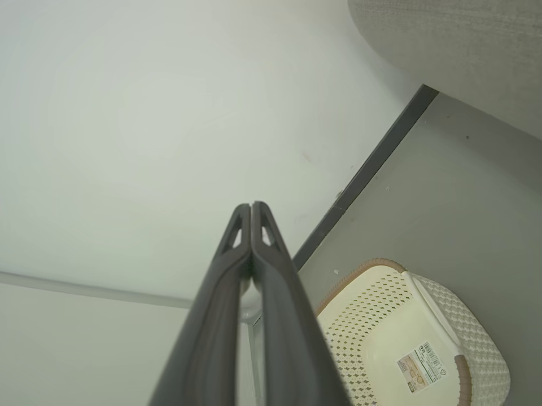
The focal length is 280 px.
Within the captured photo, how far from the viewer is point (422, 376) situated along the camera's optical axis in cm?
48.9

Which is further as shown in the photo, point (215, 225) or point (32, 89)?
point (215, 225)

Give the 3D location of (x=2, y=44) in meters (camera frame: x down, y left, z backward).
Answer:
(-0.250, 0.419, -0.376)

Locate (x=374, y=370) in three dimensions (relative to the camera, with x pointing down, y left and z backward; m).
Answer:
(0.323, -0.199, -0.563)

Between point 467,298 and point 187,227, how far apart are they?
1.868ft

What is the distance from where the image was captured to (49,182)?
1.767 ft

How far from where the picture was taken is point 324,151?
2.079 ft

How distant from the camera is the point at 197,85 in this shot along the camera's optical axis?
48.6 cm

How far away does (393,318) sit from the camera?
55.1 cm

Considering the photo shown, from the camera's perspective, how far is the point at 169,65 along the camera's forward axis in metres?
0.455

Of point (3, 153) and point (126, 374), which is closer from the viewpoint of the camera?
point (3, 153)

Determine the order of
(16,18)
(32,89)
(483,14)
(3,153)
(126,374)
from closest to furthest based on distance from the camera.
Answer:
(483,14)
(16,18)
(32,89)
(3,153)
(126,374)

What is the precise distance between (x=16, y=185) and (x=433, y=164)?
850 millimetres

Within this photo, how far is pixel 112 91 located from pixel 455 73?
1.602 ft

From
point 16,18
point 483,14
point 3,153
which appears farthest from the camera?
point 3,153

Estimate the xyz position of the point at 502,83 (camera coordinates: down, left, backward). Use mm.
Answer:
(-89, -173, -223)

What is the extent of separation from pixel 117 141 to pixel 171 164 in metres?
0.114

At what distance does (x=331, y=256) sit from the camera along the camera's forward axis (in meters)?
0.767

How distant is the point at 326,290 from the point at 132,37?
69.5 centimetres

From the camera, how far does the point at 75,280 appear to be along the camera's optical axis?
734 millimetres

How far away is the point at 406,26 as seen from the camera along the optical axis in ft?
0.904

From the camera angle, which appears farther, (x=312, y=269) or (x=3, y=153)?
(x=312, y=269)

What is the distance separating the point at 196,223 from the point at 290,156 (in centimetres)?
28.3
